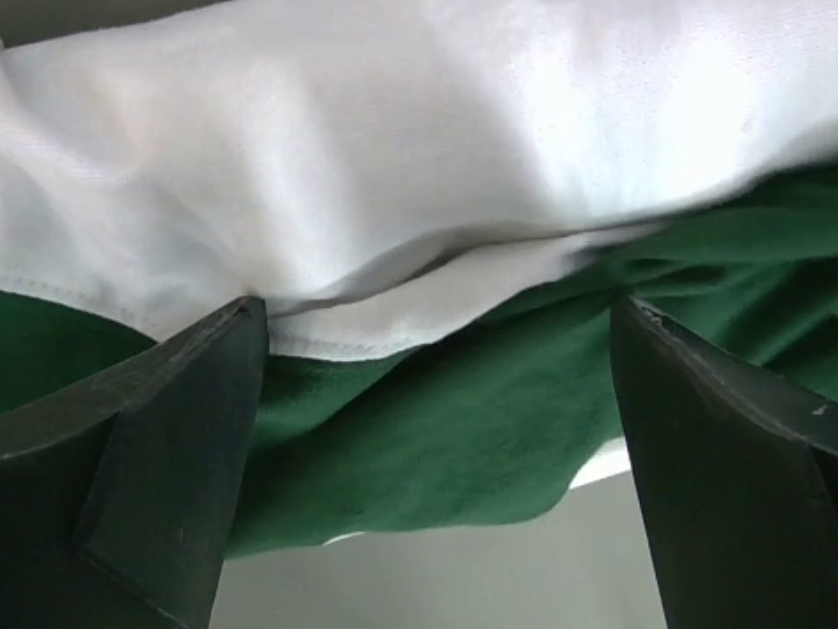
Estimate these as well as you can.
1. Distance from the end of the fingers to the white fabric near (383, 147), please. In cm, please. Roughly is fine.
Looks like 4 centimetres.
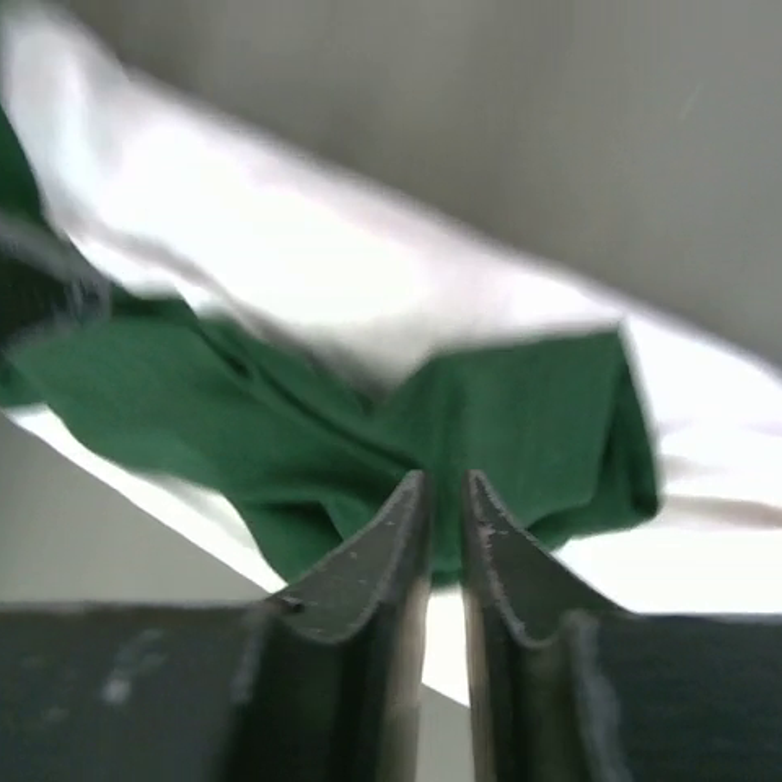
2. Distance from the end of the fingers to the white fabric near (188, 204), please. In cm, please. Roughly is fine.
Looks like 16 centimetres.
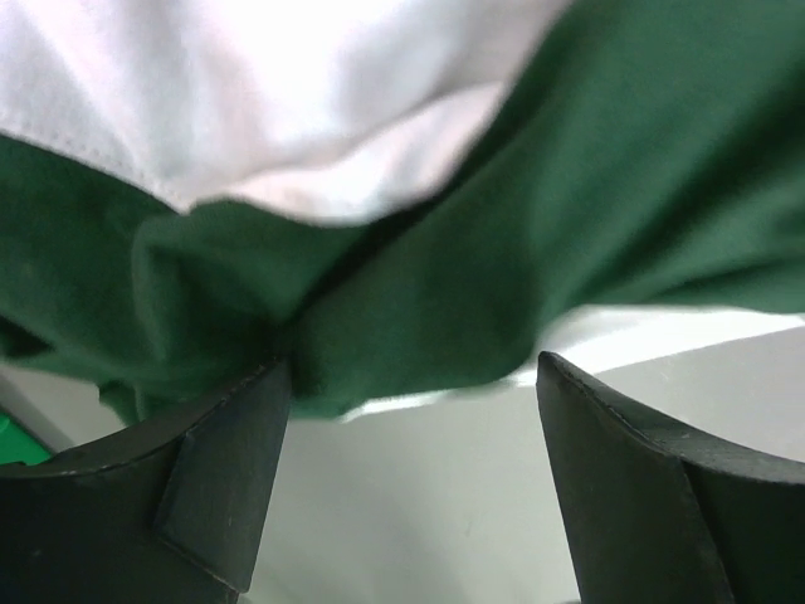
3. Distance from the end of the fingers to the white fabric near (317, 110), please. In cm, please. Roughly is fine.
Looks like 8 centimetres.
